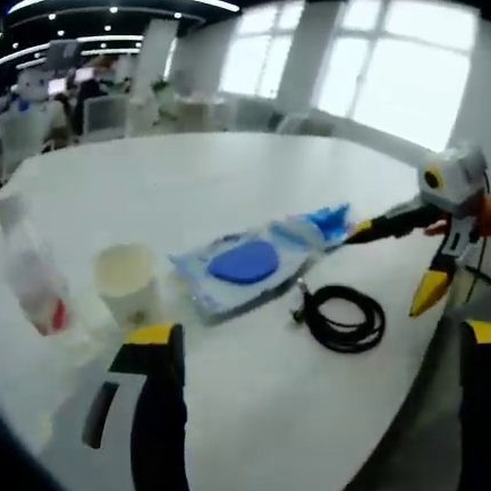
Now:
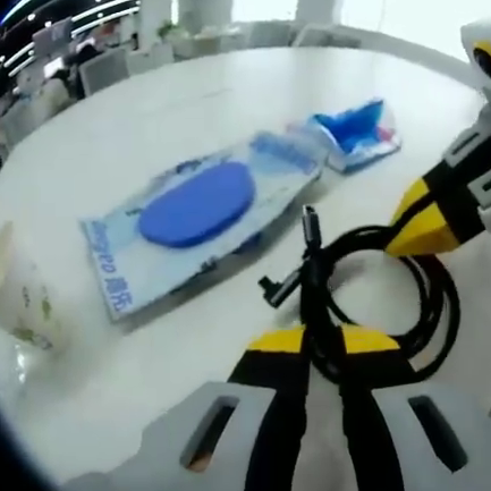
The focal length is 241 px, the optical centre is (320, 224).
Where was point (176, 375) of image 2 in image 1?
[248, 345]
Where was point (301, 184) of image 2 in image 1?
[304, 256]
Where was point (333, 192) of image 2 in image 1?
[320, 262]
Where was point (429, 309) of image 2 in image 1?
[373, 317]
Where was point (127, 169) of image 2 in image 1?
[180, 229]
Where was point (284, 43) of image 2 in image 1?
[265, 124]
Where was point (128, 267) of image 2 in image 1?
[211, 289]
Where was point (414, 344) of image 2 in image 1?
[367, 332]
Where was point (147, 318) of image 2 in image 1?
[226, 318]
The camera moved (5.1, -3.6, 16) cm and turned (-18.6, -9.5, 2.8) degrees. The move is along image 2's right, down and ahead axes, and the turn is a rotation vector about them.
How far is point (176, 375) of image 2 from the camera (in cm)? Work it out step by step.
Match in image 1: (248, 345)
Lens distortion: too large to triangulate
Depth by eye ~ 9.8 cm
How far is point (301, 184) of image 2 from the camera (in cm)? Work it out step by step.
Match in image 1: (304, 256)
Lens distortion: small
Without the rotation = (304, 256) rotated by (18.6, 9.5, -2.8) degrees = (344, 177)
Disparity in x = 344 - 301 = 43 px
Pixels from centre = 344 - 320 = 24 px
Depth = (focal length * move right - pixels from centre * move ahead) / disparity = (241 * 5.1 - 24 * 16) / 43 = (1229.1 - 384) / 43 = 845.1 / 43 = 19.7 cm
